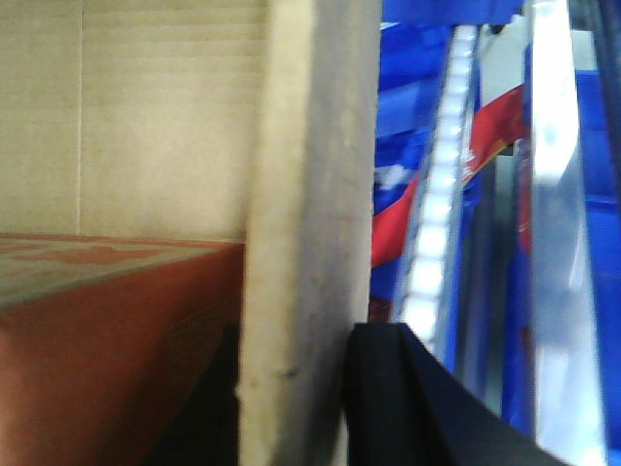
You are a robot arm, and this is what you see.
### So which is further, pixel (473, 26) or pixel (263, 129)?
Pixel (473, 26)

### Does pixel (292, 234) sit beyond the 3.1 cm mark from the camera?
Yes

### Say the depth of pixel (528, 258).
36.3 cm

